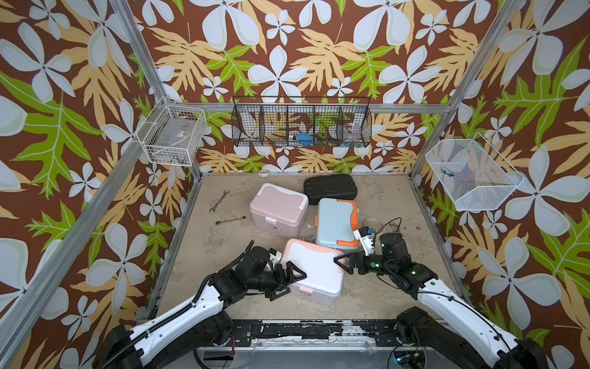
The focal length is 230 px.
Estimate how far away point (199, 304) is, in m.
0.516
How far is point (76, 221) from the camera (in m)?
0.555
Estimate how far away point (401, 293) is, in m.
0.847
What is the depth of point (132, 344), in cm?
41.9
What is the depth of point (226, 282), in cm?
58.0
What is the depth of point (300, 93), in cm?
92.0
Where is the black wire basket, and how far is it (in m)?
(346, 121), 0.989 m
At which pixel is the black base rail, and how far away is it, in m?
(248, 332), 0.760 m
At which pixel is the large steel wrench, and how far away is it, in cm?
(211, 210), 108.5 cm
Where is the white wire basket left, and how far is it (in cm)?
(173, 135), 87.2 cm
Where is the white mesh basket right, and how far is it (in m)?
(475, 174), 0.835 m
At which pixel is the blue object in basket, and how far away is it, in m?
(305, 139), 0.960 m
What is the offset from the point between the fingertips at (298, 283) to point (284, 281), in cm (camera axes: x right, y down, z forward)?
-4.4, -3.6, -8.6
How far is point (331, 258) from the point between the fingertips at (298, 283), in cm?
13.8
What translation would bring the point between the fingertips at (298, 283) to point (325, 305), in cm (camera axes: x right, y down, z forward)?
10.0, 11.2, 7.8
